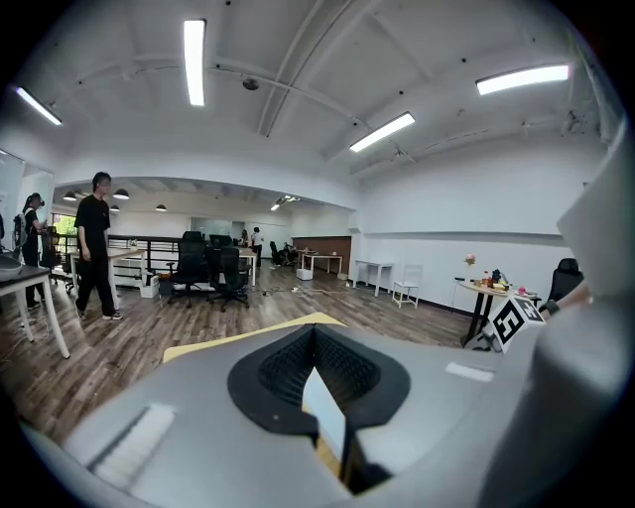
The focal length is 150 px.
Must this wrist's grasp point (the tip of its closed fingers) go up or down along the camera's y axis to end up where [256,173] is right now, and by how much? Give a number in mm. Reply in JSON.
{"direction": "up", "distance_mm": 1687}

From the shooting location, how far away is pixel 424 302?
267.1cm

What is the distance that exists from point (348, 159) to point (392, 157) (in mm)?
1188

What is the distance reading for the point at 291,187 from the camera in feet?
10.52

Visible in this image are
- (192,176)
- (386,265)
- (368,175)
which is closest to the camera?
(192,176)

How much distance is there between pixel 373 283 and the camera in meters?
3.95

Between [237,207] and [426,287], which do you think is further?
[237,207]

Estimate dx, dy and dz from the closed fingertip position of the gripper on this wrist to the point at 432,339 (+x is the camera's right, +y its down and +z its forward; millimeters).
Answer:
(1468, 1063, 1318)

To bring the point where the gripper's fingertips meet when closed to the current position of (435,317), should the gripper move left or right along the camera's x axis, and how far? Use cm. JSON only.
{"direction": "right", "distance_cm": 200.3}

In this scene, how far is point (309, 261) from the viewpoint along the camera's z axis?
6.29 metres

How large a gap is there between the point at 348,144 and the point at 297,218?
3977 millimetres

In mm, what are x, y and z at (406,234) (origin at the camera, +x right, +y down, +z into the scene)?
(2132, -381, 3145)

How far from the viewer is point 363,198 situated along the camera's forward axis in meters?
4.19

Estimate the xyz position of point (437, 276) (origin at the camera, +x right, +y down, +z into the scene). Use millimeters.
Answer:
(2468, 510, 2500)

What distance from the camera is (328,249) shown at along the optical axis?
19.349 ft

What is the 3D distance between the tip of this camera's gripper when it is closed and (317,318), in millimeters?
542

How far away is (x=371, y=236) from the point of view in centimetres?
404.9

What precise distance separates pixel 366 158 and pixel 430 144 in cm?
156.9

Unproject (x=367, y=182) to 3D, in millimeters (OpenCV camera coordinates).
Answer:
(1558, -2024, 4021)

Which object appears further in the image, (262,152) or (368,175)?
(368,175)

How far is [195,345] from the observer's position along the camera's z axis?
1.073 feet

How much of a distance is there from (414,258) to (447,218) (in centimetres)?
109.6

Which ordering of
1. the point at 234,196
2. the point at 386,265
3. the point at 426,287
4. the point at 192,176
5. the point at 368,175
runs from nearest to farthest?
the point at 192,176 → the point at 426,287 → the point at 386,265 → the point at 368,175 → the point at 234,196

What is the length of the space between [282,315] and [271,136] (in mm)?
3655

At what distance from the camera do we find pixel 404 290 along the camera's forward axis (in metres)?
3.07

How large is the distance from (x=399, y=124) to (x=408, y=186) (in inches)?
68.31

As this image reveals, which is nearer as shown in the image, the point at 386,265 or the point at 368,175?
the point at 386,265
